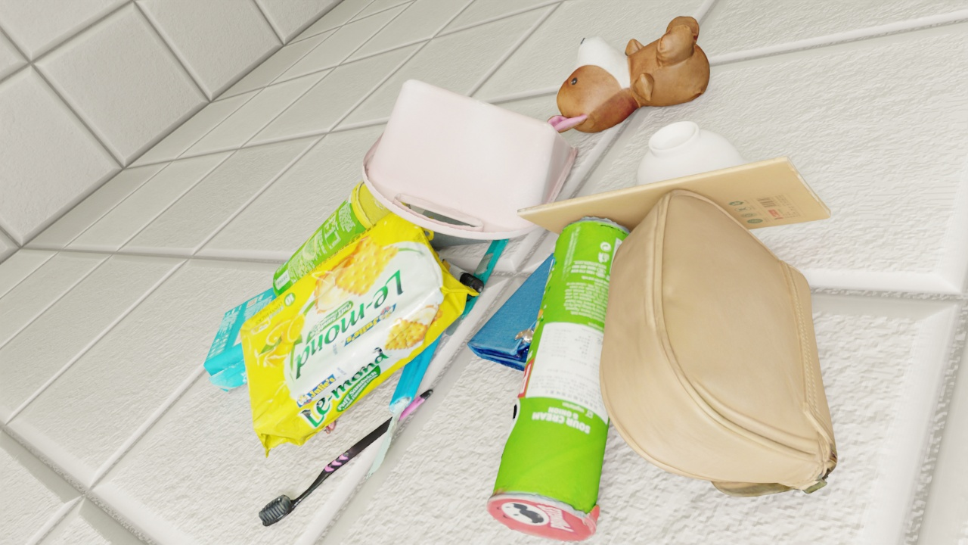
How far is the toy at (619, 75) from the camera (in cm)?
85.3
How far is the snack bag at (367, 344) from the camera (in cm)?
67.9
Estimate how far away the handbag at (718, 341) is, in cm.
45.6
